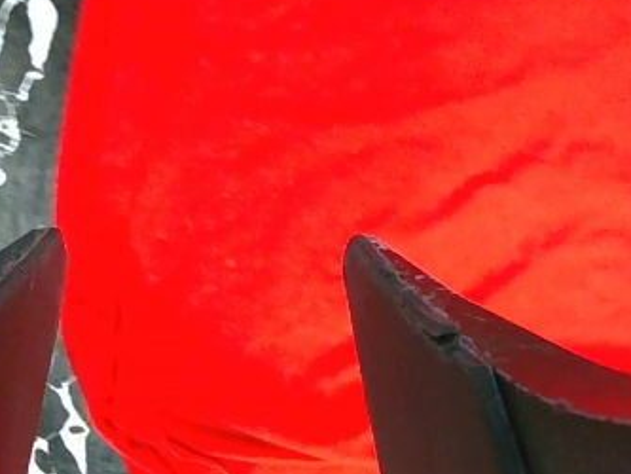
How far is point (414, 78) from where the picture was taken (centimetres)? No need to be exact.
30 centimetres.
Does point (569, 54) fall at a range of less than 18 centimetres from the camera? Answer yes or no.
No.
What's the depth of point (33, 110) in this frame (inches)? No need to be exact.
10 inches.
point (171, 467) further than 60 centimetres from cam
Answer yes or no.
No.
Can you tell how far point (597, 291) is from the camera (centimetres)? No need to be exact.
36 centimetres.
